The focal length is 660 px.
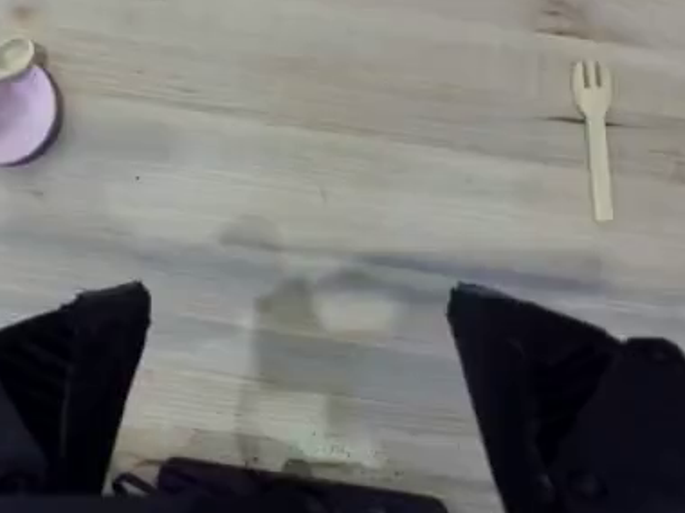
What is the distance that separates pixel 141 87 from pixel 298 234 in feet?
0.504

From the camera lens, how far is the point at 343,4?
46.8 cm

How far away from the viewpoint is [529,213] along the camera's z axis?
0.474 m

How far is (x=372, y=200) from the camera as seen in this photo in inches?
18.42

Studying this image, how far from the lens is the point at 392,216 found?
0.468 metres

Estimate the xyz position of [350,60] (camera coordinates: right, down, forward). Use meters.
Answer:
(0.005, -0.139, 0.468)

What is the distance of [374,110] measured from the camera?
468 mm

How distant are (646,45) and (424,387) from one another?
28.8 cm

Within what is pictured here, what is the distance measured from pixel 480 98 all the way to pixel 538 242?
110 mm

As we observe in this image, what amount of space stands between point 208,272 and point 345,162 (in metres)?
0.124

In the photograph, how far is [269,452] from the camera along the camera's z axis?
464mm

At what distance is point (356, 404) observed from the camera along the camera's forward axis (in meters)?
0.467

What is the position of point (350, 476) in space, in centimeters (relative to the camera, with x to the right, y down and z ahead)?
(0.5, 15.5, 46.7)

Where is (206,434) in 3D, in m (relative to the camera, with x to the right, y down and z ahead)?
(-0.097, 0.127, 0.462)

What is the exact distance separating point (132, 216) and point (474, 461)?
297 millimetres

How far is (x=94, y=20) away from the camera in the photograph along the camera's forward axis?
45.8 centimetres

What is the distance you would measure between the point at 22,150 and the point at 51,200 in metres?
0.040

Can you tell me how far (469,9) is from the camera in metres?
0.472
